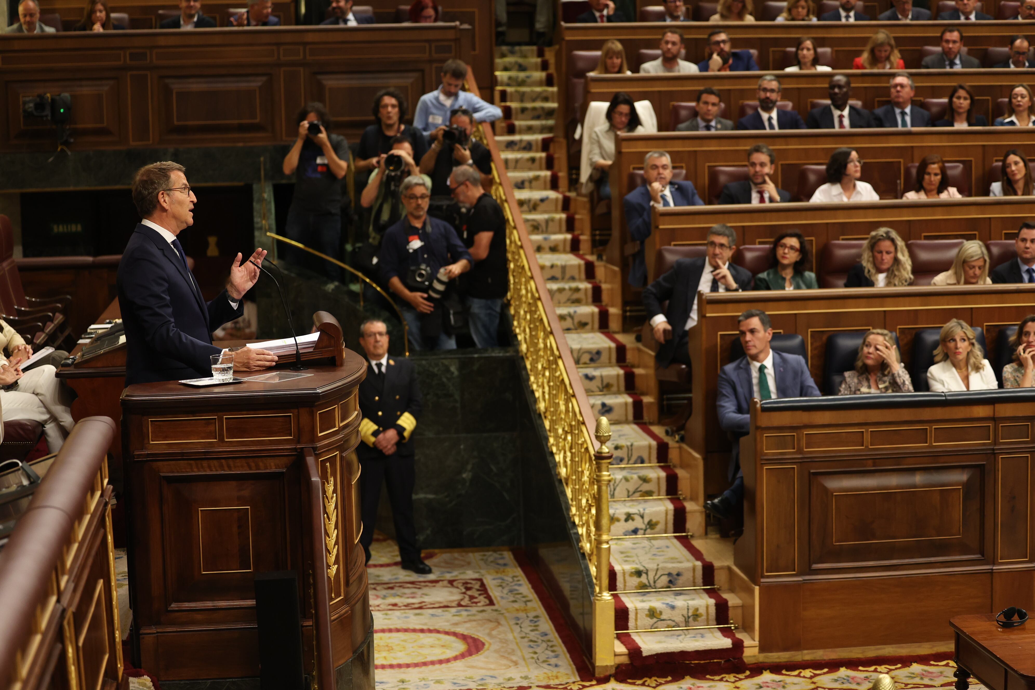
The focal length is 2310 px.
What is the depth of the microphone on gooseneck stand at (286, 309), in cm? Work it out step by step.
Edges: (258, 263), (300, 370)
Actual span ≈ 30.6 cm
Span in pixels = sqrt((300 - 258)^2 + (370 - 263)^2) = 115 px
Depth = focal length * actual span / span in pixels = 2310 * 30.6 / 115 = 614.7 cm
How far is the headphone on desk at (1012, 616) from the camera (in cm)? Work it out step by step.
Edges: (996, 622), (1026, 612)
Actual span ≈ 10.2 cm
Span in pixels = sqrt((1026 - 996)^2 + (622 - 612)^2) = 32 px
Depth = focal length * actual span / span in pixels = 2310 * 10.2 / 32 = 736.3 cm
